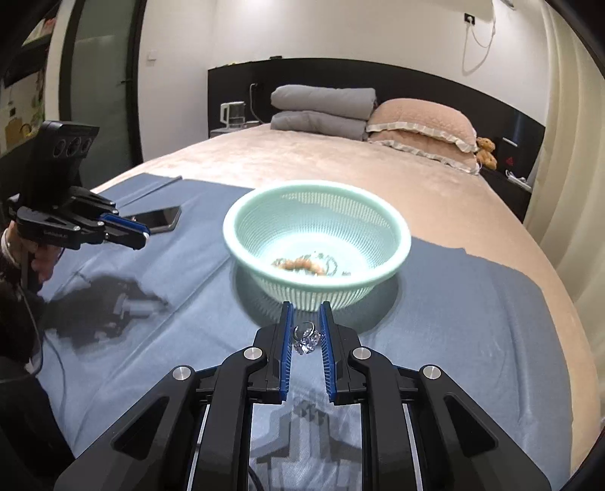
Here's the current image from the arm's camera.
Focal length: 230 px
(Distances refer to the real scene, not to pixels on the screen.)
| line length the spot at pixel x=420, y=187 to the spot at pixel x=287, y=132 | 911 millimeters. |
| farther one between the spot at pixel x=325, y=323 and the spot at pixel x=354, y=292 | The spot at pixel x=354, y=292. |
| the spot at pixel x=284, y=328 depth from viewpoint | 95 millimeters. |
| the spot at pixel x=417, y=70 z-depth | 1087 millimeters. |
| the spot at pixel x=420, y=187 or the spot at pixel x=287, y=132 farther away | The spot at pixel x=287, y=132. |
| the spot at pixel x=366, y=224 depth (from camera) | 311 millimeters. |
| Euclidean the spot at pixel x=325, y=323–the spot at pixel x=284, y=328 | 20 millimeters. |
